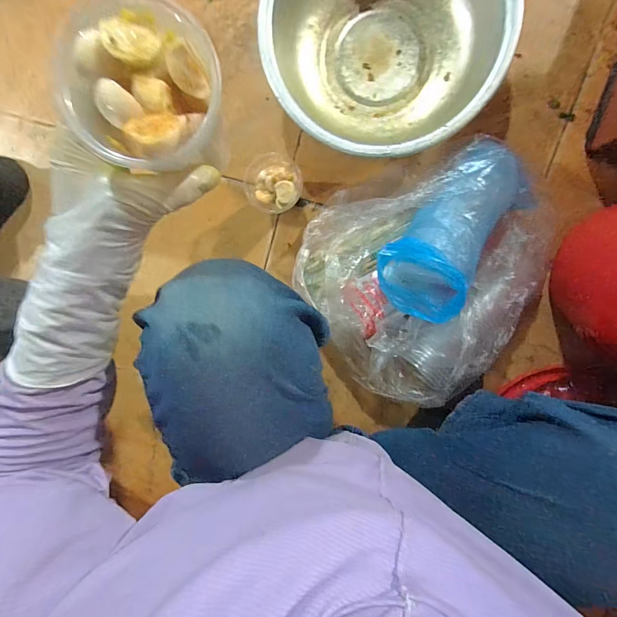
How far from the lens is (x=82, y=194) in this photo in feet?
0.704

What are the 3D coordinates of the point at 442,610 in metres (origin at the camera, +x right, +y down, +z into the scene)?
(0.064, 0.145, 0.173)

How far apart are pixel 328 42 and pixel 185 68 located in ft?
1.608

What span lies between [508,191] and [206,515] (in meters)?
0.517

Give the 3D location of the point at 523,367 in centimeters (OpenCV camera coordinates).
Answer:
(37.2, 10.2, 62.1)

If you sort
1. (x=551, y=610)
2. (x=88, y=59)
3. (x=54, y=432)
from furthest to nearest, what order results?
1. (x=54, y=432)
2. (x=551, y=610)
3. (x=88, y=59)

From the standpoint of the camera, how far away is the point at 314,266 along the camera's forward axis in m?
0.610

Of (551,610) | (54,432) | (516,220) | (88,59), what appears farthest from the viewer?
(516,220)

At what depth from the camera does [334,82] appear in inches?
23.01

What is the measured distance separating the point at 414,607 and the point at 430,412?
45.9 cm

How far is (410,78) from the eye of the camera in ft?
1.879

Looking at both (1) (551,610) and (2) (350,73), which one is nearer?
(1) (551,610)

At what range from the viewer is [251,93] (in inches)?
23.56

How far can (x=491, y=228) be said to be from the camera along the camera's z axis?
1.639 ft

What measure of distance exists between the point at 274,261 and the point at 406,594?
0.526m

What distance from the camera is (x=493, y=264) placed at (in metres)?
0.502

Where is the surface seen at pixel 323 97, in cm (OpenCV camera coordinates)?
(2.5, -33.6, 57.1)

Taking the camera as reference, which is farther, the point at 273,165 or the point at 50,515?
the point at 273,165

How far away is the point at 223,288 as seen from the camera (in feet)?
0.778

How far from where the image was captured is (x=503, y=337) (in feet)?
1.729

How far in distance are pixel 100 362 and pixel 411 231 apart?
41.7 centimetres

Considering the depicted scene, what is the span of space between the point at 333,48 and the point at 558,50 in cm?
34.4

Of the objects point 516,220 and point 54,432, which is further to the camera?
point 516,220
